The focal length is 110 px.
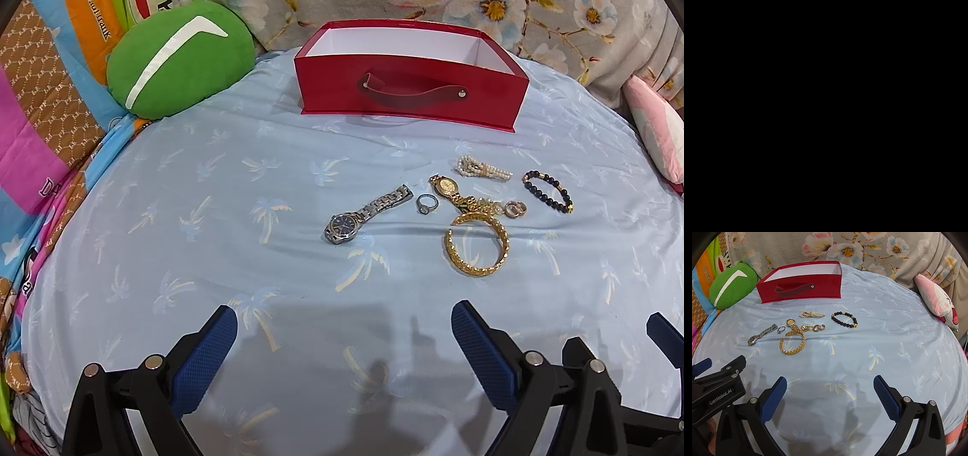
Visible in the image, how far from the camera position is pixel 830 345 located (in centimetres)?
22.0

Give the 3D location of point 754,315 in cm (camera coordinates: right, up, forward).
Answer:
(-27.0, 11.7, 29.7)

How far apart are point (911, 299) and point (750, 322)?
2.521 feet

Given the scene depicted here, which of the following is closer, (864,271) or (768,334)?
(768,334)

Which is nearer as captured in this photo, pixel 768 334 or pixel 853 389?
pixel 853 389

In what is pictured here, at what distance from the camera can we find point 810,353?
0.21 meters

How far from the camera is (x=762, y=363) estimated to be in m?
0.19

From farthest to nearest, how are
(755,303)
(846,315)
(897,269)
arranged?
(897,269)
(755,303)
(846,315)

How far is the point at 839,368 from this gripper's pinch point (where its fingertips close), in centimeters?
6.0

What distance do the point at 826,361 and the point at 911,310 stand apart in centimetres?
44.2

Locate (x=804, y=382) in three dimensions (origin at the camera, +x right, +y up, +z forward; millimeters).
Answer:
(-44, -58, 169)

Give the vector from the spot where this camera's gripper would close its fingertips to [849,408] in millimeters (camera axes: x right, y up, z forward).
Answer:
(27, -57, 15)

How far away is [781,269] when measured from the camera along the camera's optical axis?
424 mm

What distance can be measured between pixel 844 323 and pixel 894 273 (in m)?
0.61

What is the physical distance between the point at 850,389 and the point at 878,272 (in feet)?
2.37

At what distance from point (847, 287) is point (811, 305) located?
0.22 meters

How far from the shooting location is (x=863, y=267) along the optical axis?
513 millimetres

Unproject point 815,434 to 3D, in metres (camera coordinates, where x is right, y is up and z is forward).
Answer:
(-0.022, -0.127, 0.117)

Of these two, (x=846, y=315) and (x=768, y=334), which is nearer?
(x=768, y=334)

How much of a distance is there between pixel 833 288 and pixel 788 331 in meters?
0.21

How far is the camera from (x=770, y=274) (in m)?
0.36

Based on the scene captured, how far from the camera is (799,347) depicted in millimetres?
211

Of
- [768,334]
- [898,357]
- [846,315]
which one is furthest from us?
[846,315]

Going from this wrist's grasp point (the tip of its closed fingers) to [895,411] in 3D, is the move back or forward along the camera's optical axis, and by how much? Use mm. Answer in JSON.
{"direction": "back", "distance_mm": 70}

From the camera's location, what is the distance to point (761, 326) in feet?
0.84

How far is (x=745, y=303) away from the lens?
14.53 inches

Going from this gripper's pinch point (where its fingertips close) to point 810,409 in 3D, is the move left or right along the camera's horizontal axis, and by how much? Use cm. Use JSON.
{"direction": "left", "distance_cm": 3.3}
